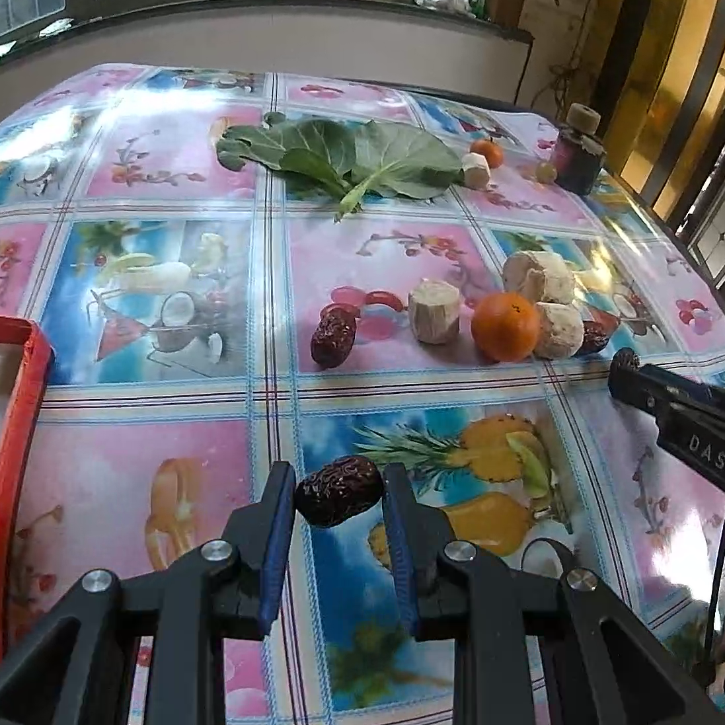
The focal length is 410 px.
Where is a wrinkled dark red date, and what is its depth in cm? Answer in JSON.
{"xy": [340, 500], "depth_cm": 11.0}
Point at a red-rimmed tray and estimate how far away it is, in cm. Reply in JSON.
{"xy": [10, 451], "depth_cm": 11.8}
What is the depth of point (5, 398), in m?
0.150
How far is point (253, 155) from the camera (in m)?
0.270
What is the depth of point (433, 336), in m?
0.193
